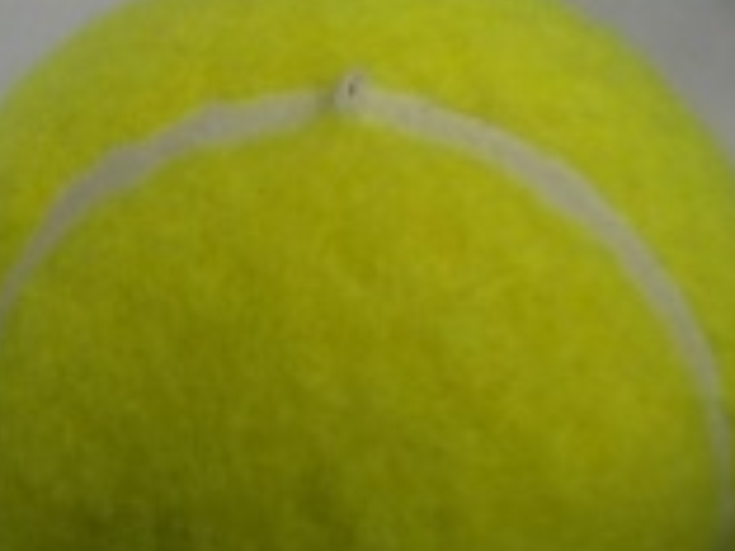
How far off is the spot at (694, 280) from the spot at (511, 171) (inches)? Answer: 0.6 inches.
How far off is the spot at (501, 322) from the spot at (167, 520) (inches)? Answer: 0.9 inches.
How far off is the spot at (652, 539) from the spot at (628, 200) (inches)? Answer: 0.8 inches.
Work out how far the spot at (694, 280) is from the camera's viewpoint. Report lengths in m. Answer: 0.070 meters.
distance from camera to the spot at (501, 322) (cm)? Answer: 6.2 centimeters.
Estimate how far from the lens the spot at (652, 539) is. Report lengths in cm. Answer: 6.6 centimeters.
